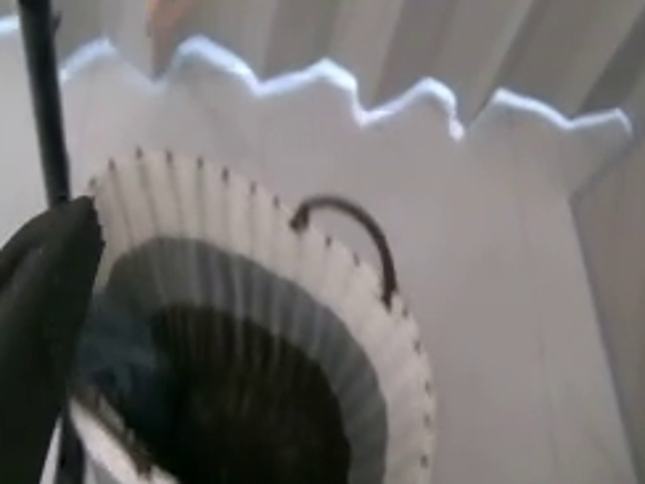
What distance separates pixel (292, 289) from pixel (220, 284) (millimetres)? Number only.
126
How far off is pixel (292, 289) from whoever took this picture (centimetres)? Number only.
105.1
